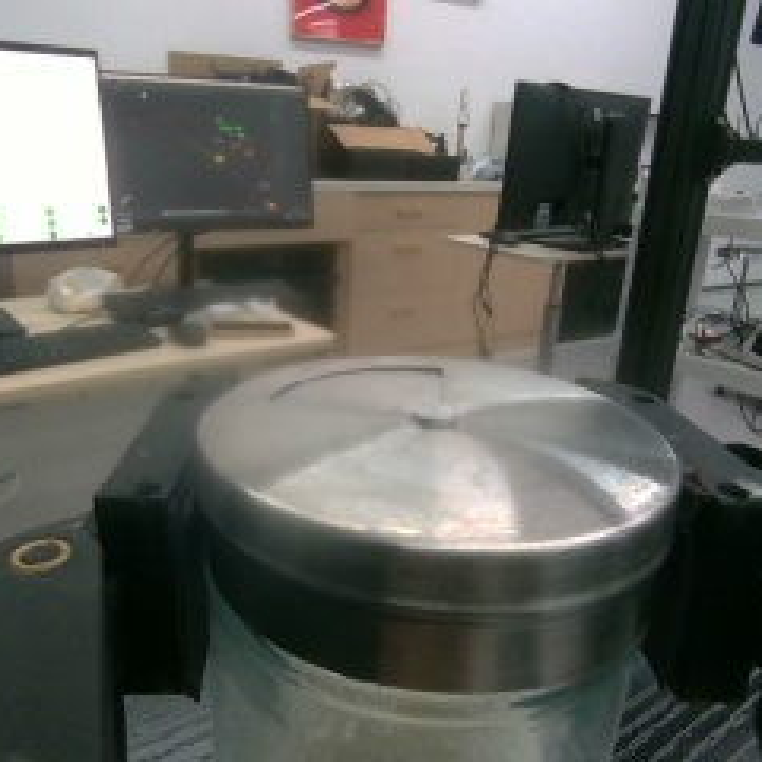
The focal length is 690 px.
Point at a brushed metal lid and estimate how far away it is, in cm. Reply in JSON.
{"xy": [439, 493], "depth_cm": 7.2}
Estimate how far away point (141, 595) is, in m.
0.073
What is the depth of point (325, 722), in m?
0.070
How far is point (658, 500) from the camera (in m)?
0.072
